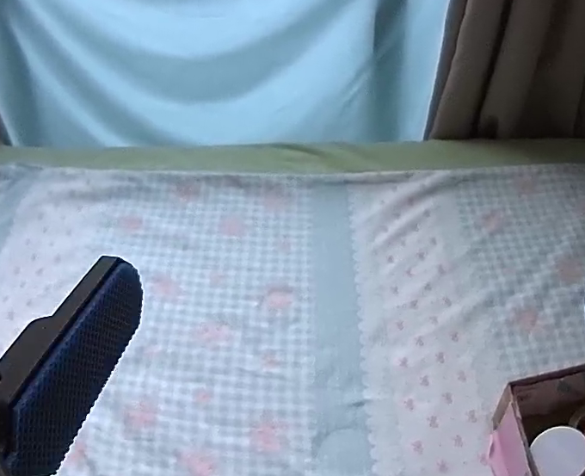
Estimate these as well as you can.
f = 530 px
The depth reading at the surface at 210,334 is seventy-four centimetres.
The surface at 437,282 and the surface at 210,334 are thirty-four centimetres apart.
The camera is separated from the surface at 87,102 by one hundred ten centimetres.
